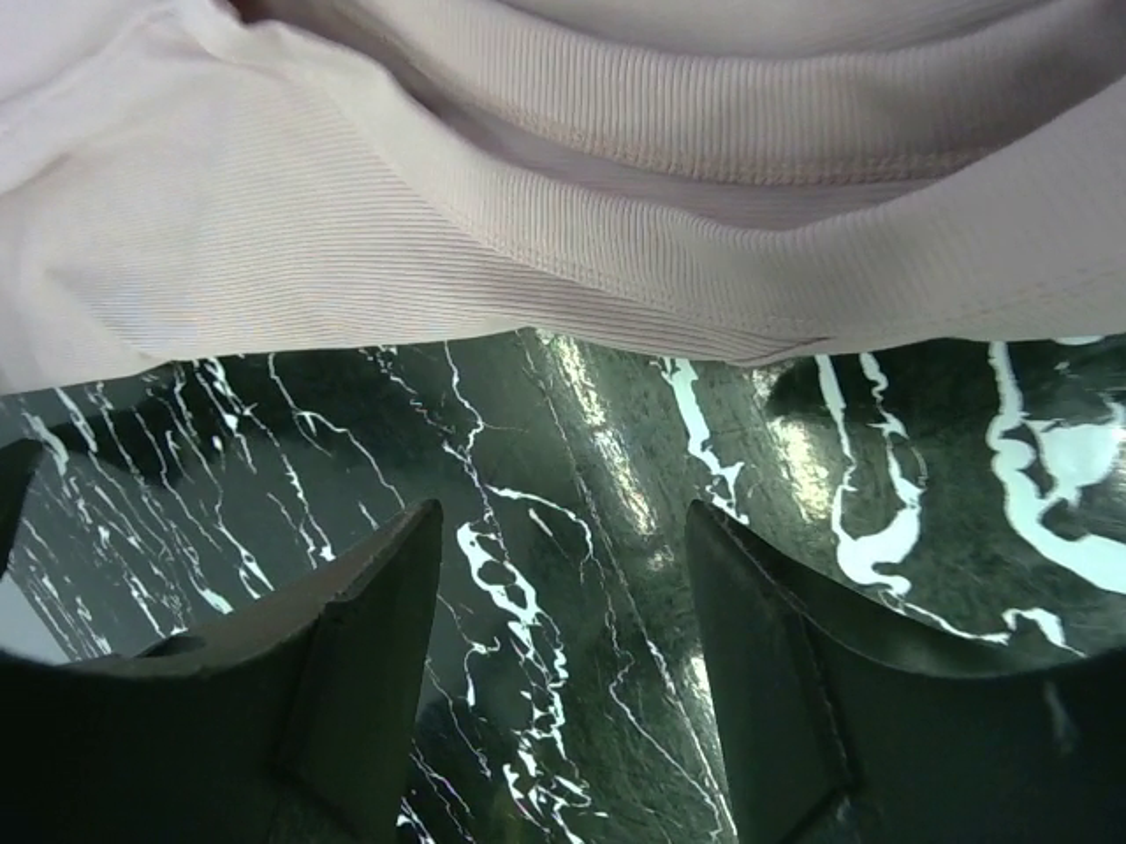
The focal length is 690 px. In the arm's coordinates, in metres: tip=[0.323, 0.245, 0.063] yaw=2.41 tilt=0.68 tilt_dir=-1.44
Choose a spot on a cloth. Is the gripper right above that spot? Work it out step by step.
Cloth: pixel (716, 180)
Where the gripper would land: (655, 436)
Error right in the image ≈ 0.014 m
Error up in the image ≈ 0.067 m
Image right, in the arm's axes = (cos(yaw), sin(yaw)) = (cos(2.41), sin(2.41)) = (-0.744, 0.668)
Image up, in the arm's axes = (-sin(yaw), cos(yaw)) = (-0.668, -0.744)
Move = error right · image right + error up · image up = 0.014 · (-0.744, 0.668) + 0.067 · (-0.668, -0.744) = (-0.055, -0.040) m
New position = tip + move = (0.323, 0.245) + (-0.055, -0.040) = (0.268, 0.205) m
Length of the move = √((-0.055)² + (-0.040)²) = 0.068 m
Lined up (within 0.02 m)? 0.068 ≥ 0.02, so no
